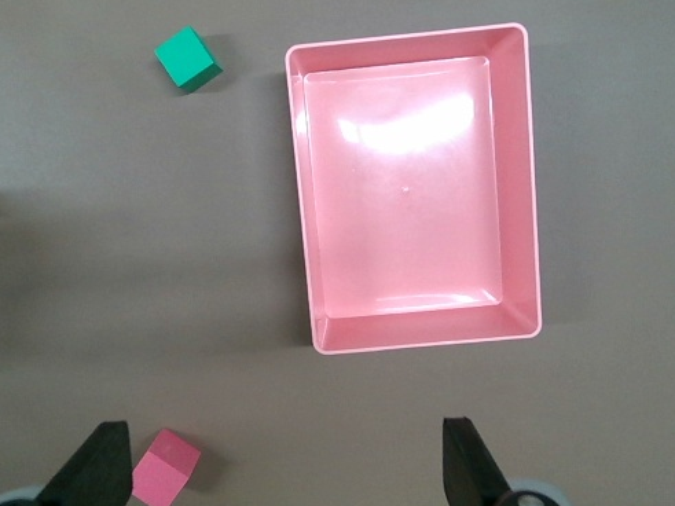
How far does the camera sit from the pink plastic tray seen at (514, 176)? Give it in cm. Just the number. 58.4
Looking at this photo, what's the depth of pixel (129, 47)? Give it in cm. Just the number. 61.8
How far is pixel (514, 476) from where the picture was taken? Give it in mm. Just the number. 698
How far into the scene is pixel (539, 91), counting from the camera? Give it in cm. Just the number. 62.3
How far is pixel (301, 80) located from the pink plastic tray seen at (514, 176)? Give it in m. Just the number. 0.265
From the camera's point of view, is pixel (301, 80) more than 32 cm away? yes
